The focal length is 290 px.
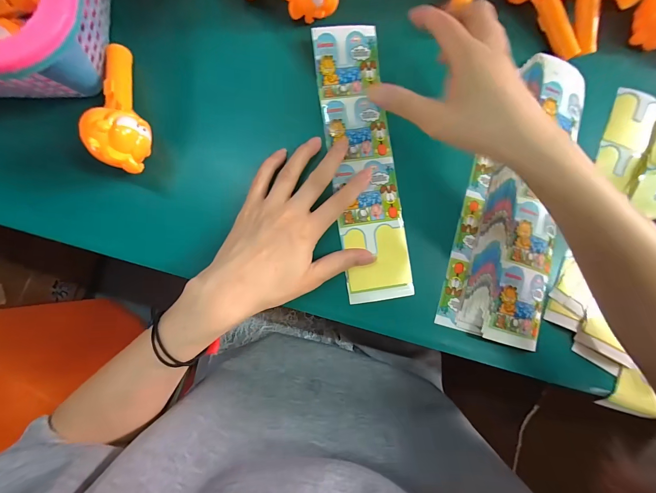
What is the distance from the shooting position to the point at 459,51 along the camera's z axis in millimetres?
207

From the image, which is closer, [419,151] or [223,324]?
[223,324]

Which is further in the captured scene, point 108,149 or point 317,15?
point 317,15

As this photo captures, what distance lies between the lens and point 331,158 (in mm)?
269

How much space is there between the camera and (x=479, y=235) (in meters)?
0.284

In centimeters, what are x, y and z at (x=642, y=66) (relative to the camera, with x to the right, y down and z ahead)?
(35.7, -20.4, 33.0)

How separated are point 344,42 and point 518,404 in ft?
2.594

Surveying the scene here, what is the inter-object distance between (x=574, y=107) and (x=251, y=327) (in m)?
0.468

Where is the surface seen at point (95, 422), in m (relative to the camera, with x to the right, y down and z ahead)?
(-0.182, 0.138, 0.228)

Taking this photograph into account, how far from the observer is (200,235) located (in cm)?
29.9

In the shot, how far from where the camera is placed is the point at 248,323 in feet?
1.426

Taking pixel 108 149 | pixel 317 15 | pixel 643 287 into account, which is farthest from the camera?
pixel 317 15

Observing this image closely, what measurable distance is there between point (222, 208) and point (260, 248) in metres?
0.115

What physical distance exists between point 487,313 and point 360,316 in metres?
0.117

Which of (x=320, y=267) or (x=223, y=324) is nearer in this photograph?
(x=223, y=324)

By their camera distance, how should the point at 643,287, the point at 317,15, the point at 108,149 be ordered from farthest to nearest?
1. the point at 317,15
2. the point at 108,149
3. the point at 643,287

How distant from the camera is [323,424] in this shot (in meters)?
0.312

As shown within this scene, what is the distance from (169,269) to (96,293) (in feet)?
2.886

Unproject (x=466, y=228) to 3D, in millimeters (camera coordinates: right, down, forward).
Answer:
(136, -18, 286)

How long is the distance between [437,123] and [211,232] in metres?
0.234

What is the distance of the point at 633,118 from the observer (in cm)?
30.8

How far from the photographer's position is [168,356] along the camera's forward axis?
0.733ft

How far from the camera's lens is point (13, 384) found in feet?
1.668
